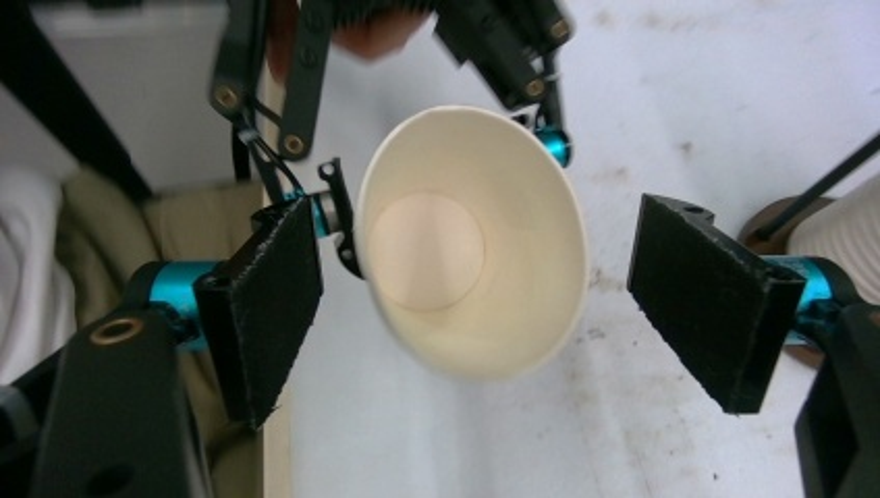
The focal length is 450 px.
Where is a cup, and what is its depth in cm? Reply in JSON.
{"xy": [472, 243], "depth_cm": 16.8}
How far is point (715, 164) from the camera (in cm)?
28.9
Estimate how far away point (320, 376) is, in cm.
23.1
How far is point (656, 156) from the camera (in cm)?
29.1
